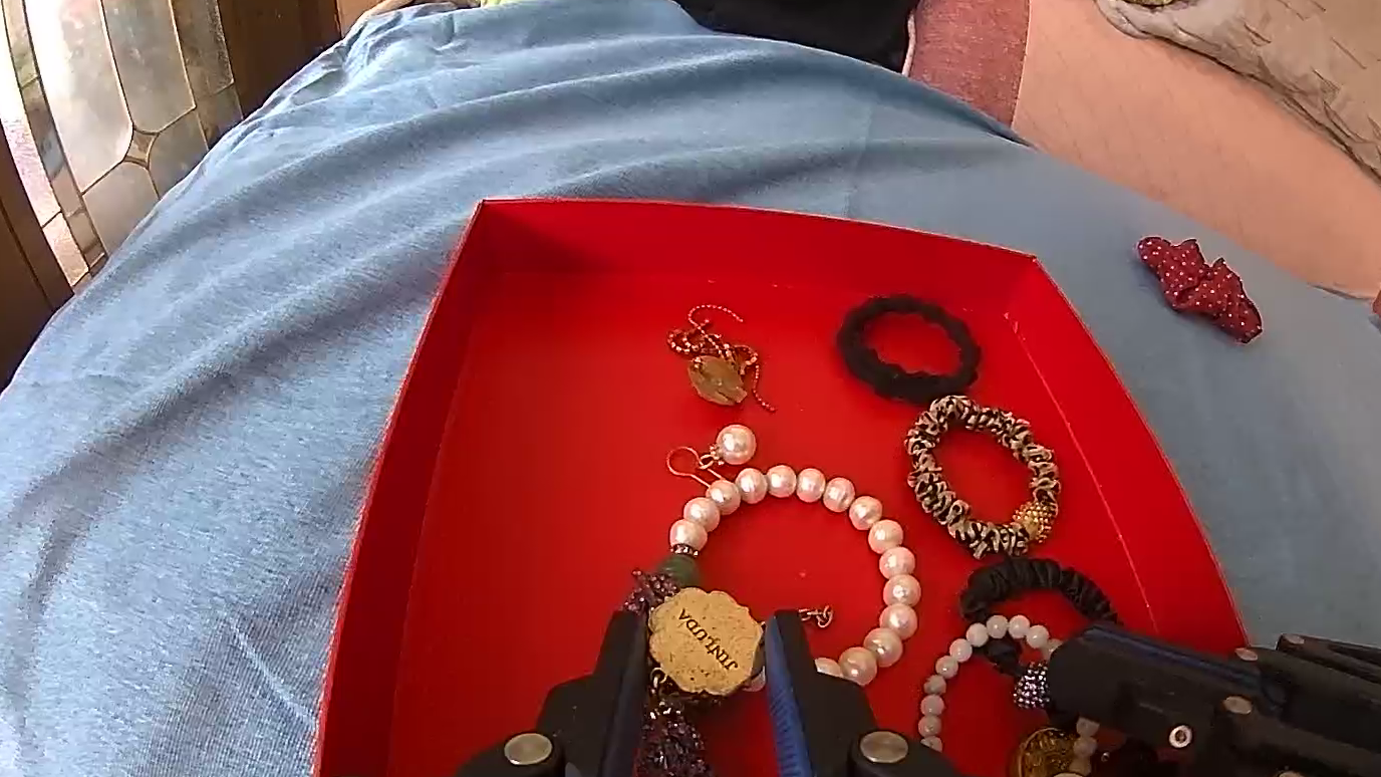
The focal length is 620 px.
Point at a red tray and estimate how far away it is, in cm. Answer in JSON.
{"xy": [533, 423], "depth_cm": 18.3}
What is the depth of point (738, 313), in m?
0.227
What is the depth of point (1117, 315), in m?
0.286
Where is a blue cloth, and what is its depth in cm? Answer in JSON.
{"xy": [212, 361], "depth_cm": 17.3}
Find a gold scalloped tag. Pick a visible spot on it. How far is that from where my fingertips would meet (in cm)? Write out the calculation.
Where the fingertips would meet: pixel (707, 630), depth ≈ 13.1 cm
Gold scalloped tag: pixel (705, 644), depth ≈ 13.1 cm
Forward = object depth - fingertip depth = 13.1 - 13.1 = 0.0 cm
Right of the fingertips ≈ 0.0 cm
Down from the fingertips ≈ 0.3 cm
Total distance = √(forward² + right² + down²) = √(0.0² + 0.0² + 0.3²) = 0.3 cm
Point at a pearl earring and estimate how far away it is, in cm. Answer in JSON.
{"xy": [728, 447], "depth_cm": 17.7}
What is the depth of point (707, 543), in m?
0.165
